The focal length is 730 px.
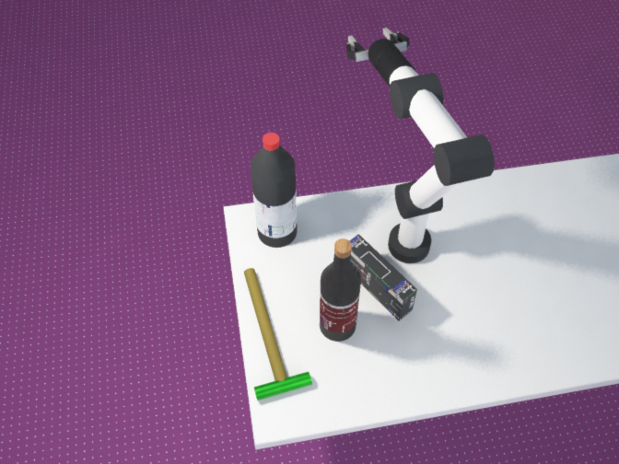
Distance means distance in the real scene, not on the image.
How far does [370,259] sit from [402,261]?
0.403ft

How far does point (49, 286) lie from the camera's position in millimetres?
2281

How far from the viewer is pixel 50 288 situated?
227.8cm

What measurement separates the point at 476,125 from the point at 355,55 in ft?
4.21

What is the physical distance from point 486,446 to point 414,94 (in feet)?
3.72

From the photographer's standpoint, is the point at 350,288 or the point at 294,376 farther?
the point at 294,376

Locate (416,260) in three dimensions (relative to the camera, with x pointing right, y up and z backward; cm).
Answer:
(23.2, -6.1, -158.1)

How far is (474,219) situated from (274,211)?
476mm

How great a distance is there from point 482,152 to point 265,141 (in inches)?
16.62

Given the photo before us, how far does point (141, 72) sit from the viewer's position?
279.6 centimetres

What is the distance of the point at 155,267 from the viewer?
91.29 inches

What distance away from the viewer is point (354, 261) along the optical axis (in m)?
1.53

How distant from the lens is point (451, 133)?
120.0 centimetres

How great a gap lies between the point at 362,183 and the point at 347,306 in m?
1.18

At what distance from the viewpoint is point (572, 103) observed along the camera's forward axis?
271.4 cm

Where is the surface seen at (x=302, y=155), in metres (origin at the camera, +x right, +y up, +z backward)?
(-0.024, 0.269, -2.572)

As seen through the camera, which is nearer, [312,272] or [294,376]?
[294,376]

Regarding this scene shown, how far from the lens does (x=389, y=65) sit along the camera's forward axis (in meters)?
1.38

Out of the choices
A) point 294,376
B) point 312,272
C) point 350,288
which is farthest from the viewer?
point 312,272

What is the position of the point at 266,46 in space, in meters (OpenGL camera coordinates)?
(-0.166, 0.724, -2.878)

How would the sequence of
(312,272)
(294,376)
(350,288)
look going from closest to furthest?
(350,288)
(294,376)
(312,272)

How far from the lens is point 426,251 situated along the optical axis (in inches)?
62.00
